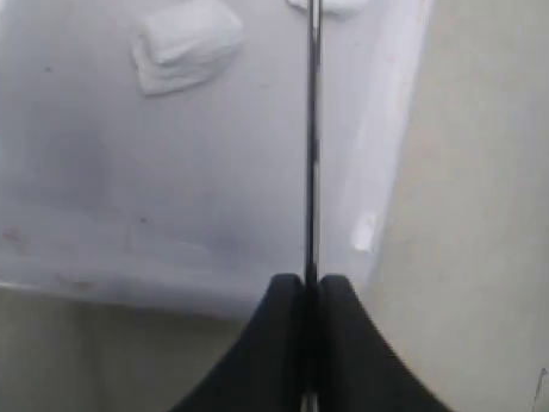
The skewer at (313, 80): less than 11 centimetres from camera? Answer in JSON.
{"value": false}
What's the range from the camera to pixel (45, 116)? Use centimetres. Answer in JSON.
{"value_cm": 13.1}
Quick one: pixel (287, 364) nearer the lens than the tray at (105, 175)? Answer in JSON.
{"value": true}
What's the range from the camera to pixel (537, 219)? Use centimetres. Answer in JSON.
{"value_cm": 40.2}
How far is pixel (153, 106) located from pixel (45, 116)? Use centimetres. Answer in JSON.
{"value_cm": 2.8}
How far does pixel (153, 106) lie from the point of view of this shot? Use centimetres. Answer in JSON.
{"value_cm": 15.1}
